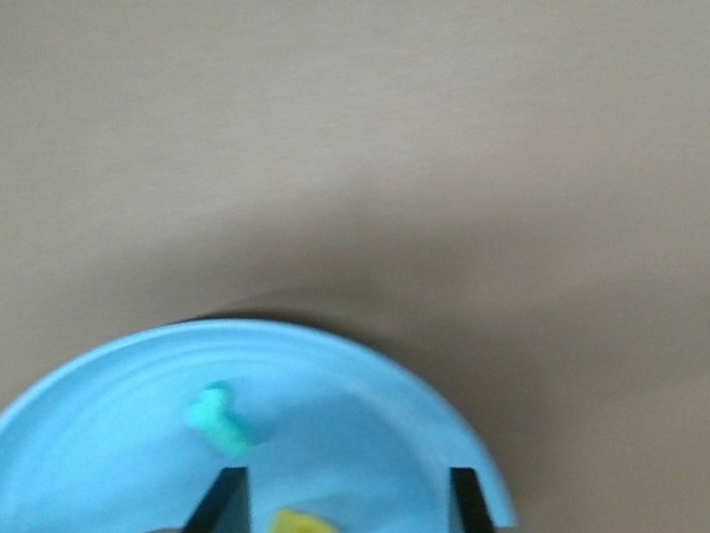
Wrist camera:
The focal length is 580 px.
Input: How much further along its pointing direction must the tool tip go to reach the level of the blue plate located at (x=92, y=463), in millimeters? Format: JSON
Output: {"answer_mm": 39}
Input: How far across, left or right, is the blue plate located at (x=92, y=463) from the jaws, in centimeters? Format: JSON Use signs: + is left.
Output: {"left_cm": 9.4}
